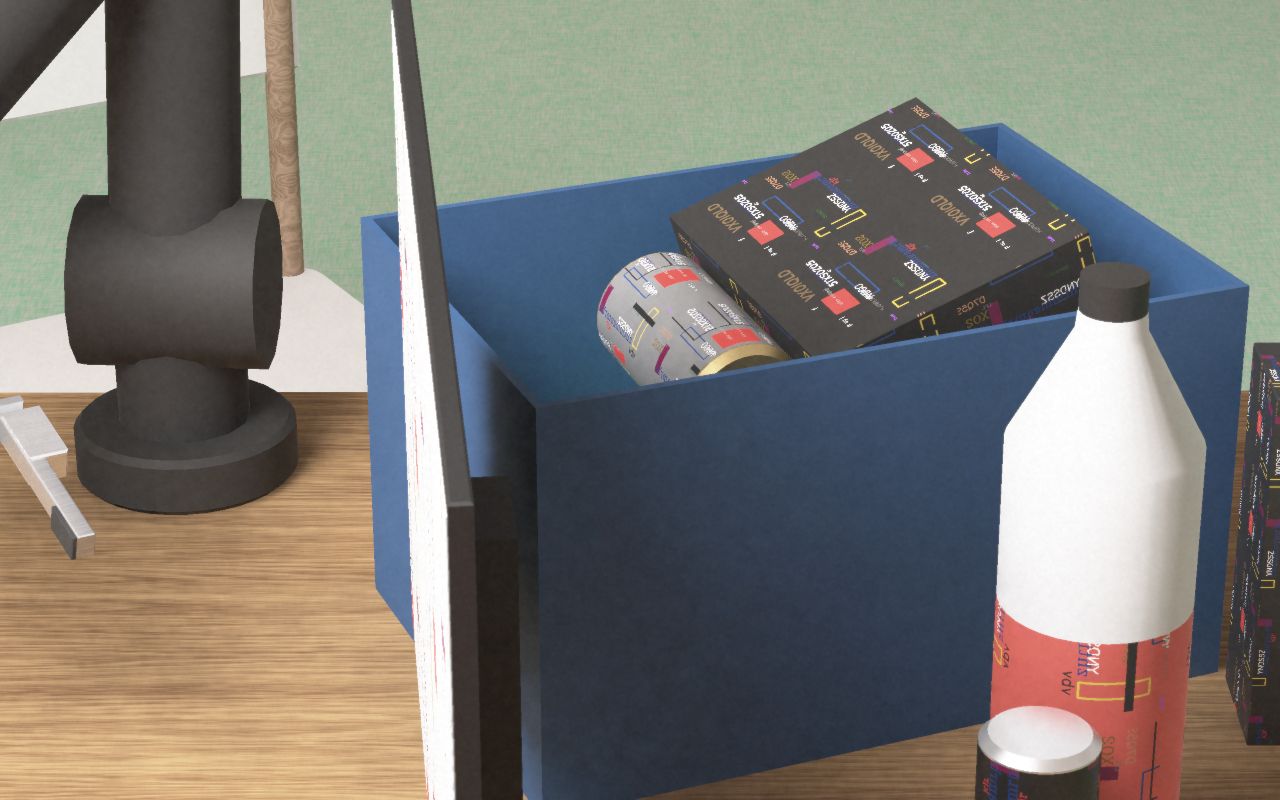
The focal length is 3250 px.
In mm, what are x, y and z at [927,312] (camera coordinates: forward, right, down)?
(1597, 141, -43)

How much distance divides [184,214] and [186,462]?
143 mm

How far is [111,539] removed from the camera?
1.852 meters

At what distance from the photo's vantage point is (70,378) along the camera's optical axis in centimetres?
290.7

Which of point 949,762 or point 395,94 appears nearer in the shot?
point 395,94

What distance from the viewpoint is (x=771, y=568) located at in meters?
1.573

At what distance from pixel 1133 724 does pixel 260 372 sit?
62.66 inches

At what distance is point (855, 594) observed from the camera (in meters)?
1.599

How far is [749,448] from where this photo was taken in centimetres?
154.1

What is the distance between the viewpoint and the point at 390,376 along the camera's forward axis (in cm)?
170.1

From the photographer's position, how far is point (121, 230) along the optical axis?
6.057 ft

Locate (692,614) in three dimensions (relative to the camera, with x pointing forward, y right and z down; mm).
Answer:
(1565, 25, 103)

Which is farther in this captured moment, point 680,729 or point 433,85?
point 433,85

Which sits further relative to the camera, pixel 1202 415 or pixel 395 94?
pixel 1202 415

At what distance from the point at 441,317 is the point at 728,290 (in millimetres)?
606

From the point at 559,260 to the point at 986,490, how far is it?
0.947 ft

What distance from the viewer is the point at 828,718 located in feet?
5.322
